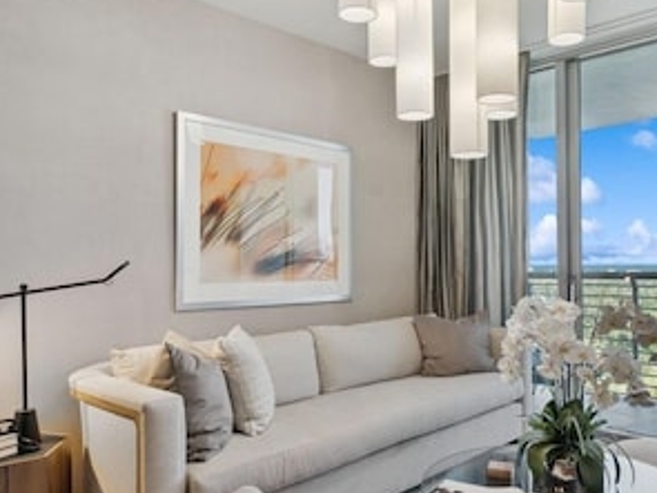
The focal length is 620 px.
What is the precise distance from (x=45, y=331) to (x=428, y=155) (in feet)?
9.39

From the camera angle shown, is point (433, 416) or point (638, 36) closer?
point (433, 416)

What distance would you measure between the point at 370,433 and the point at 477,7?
1799 millimetres

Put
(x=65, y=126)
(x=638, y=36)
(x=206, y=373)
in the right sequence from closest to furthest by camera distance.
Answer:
(x=206, y=373)
(x=65, y=126)
(x=638, y=36)

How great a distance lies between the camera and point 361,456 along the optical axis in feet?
8.89

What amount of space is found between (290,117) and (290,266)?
91cm

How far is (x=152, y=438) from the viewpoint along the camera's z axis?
2.14 m

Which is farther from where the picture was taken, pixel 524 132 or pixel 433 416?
pixel 524 132

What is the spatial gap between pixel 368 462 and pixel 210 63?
2.25 metres

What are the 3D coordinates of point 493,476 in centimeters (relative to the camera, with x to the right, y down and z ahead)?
(59, 82, 213)

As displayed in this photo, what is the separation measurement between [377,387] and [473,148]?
1.57m

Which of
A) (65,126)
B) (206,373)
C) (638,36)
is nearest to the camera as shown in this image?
(206,373)

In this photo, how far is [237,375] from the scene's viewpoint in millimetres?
2718

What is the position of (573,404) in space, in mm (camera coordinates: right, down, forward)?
(832, 536, 2011)

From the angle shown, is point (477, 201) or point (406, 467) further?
point (477, 201)

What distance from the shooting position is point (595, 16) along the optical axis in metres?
3.62

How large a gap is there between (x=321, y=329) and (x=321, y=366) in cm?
23

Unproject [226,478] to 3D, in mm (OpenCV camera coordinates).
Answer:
(-359, 835, 2231)

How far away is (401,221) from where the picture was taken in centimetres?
458

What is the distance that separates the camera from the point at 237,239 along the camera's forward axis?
11.7 ft

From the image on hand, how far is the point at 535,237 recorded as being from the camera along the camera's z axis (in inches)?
164

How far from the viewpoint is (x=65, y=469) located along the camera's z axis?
2523 mm

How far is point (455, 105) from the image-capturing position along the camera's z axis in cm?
252
